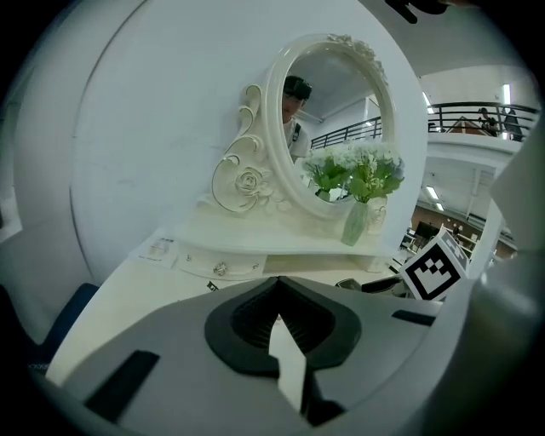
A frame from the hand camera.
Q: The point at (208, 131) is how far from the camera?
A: 27.6 cm
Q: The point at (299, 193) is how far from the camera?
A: 32.8 cm
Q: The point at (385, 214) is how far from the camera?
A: 46.1 cm
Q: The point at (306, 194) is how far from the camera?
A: 33.3 cm
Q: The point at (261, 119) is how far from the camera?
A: 25.3 cm
